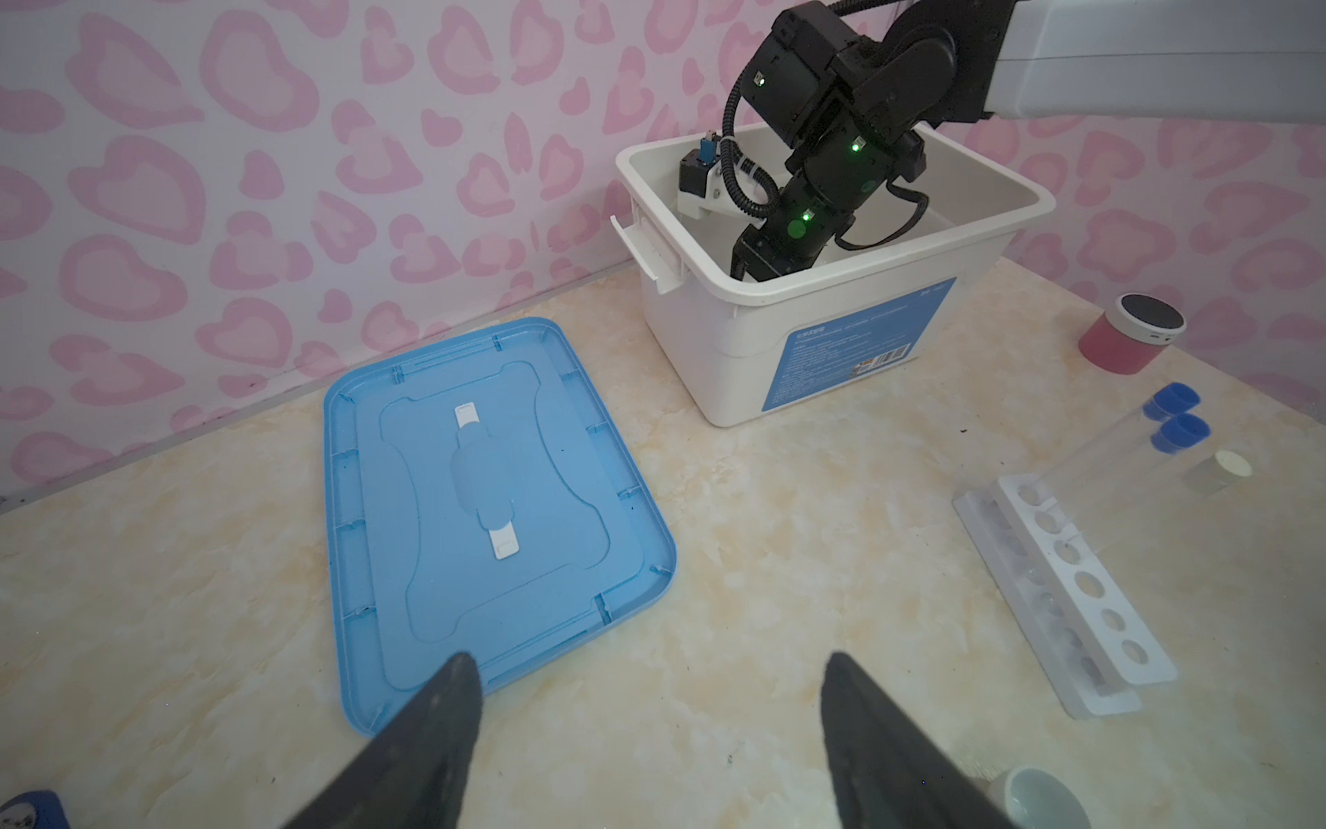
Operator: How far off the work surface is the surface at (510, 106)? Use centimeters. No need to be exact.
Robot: 19
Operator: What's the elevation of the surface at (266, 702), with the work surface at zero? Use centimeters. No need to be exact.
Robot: 0
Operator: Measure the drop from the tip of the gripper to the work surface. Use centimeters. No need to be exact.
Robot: 25
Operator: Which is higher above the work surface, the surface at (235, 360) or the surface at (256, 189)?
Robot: surface at (256, 189)
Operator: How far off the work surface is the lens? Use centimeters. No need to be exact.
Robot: 36
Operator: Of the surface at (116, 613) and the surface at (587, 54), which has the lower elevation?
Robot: surface at (116, 613)
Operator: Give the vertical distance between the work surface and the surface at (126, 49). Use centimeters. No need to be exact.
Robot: 27
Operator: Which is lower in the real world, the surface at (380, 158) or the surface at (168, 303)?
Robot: surface at (168, 303)
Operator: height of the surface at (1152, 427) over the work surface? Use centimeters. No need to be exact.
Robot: 15
